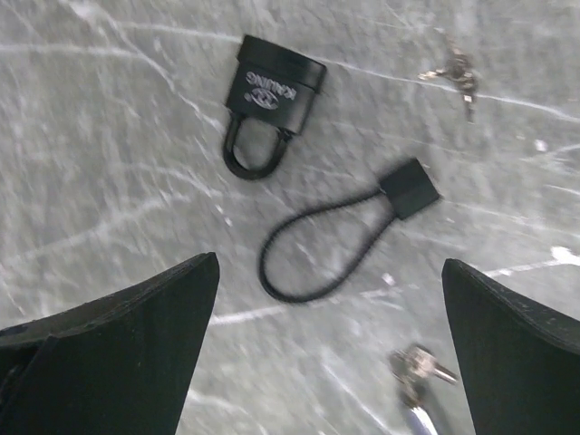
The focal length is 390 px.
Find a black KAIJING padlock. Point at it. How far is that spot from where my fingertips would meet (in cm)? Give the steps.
Where the fingertips would meet: pixel (330, 266), depth ≈ 14.9 cm
Black KAIJING padlock: pixel (278, 76), depth ≈ 24.7 cm
Forward = object depth − fingertip depth = 24.7 − 14.9 = 9.8 cm
Right of the fingertips ≈ -3.7 cm
Down from the fingertips ≈ -10.8 cm
Straight-line distance = √(forward² + right² + down²) = √(9.8² + (-3.7)² + (-10.8)²) = 15.0 cm
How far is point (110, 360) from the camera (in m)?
0.08
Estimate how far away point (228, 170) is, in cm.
27.7
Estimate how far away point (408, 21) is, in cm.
26.8
